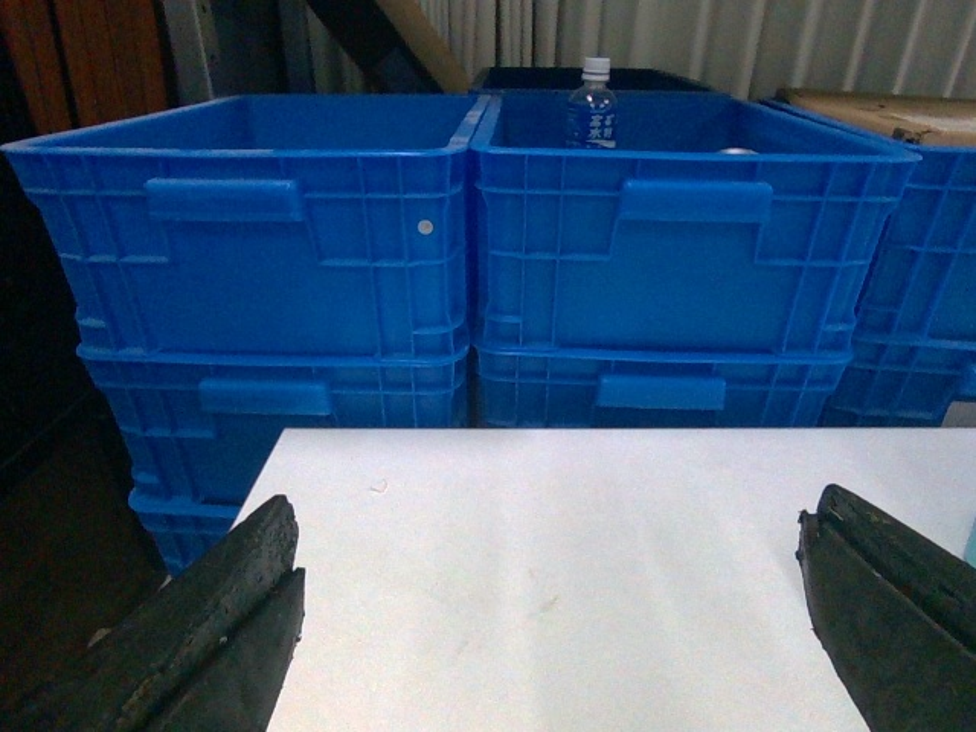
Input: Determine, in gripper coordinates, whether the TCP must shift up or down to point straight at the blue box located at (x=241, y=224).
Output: Down.
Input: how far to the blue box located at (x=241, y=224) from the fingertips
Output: About 397 mm.
